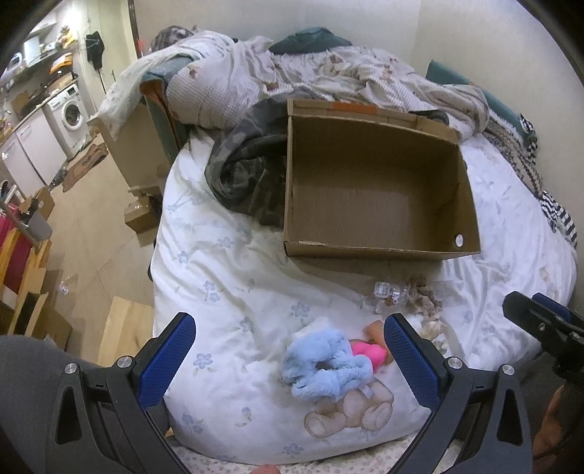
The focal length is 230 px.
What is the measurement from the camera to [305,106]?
1.331ft

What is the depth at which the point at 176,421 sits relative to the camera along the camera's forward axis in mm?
189

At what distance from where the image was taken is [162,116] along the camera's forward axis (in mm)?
423

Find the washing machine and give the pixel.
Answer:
[71,111]

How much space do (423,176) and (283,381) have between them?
0.415 metres

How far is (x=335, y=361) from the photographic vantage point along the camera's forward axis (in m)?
0.208

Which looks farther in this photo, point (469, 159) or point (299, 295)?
point (469, 159)

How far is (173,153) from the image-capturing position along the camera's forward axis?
20.67 inches

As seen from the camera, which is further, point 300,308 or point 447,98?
point 447,98

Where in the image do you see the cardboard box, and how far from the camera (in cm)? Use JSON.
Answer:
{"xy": [376, 190], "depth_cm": 35.7}

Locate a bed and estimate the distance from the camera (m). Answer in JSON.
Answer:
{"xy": [226, 276], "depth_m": 0.300}

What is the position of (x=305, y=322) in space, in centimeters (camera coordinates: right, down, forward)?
(2.0, 9.4, 27.4)

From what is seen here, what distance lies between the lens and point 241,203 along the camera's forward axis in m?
0.359

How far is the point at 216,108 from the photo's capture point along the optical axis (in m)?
0.419

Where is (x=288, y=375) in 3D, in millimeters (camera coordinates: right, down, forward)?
(-1, 132, 208)

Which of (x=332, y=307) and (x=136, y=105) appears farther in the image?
(x=136, y=105)

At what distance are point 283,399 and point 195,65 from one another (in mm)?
688

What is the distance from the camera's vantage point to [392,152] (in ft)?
1.069

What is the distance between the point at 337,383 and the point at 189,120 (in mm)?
601

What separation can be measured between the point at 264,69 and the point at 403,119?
514 mm
